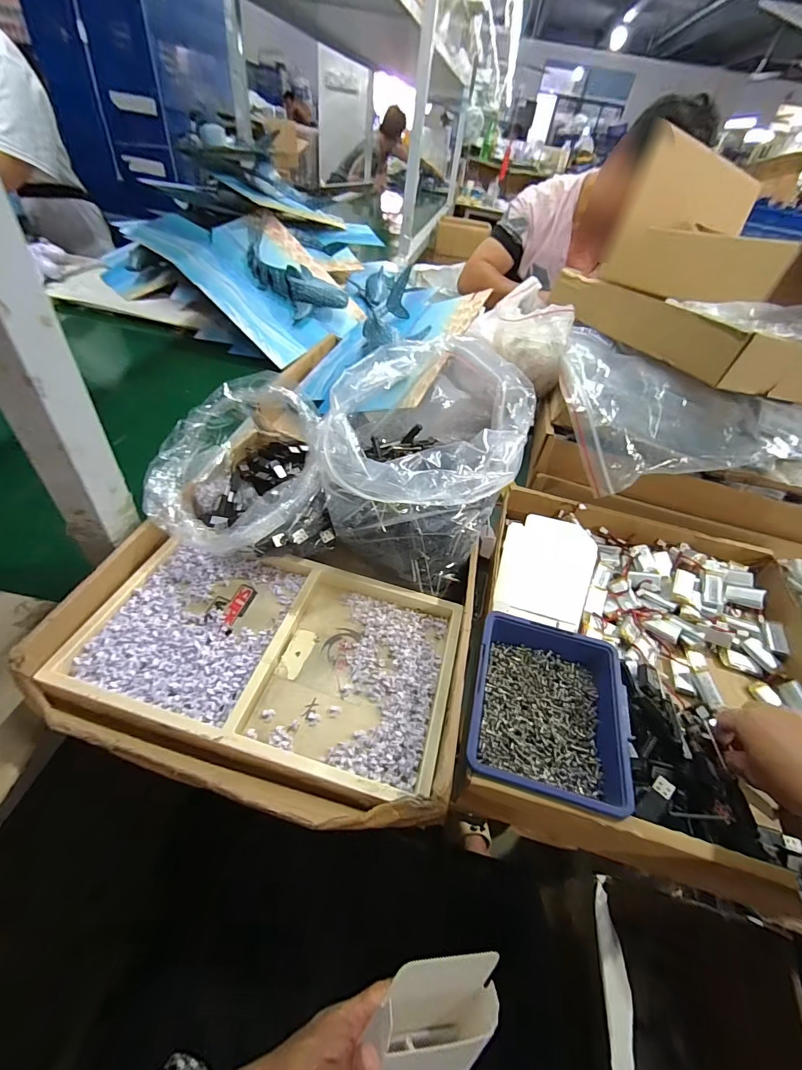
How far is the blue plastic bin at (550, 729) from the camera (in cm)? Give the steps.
Opposite edges: (488, 616), (629, 814)
True size ≈ 20.9 cm
Size in the image = √((629 − 488)² + (814 − 616)²) = 243 px
Focal length ≈ 410 px
Depth = focal length × true size / size in the image = 410 × 20.9 / 243 = 35.3 cm
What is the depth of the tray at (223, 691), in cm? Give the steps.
Opposite edges: (42, 666), (438, 782)
True size ≈ 38.6 cm
Size in the image = √((438 − 42)² + (782 − 666)²) = 413 px
Depth = focal length × true size / size in the image = 410 × 38.6 / 413 = 38.3 cm
